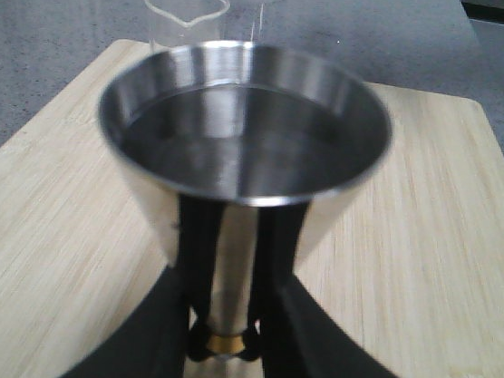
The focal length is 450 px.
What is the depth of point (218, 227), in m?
0.060
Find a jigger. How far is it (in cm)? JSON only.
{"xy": [243, 142], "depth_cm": 9.8}
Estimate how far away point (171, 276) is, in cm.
10.1
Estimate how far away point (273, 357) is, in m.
0.104
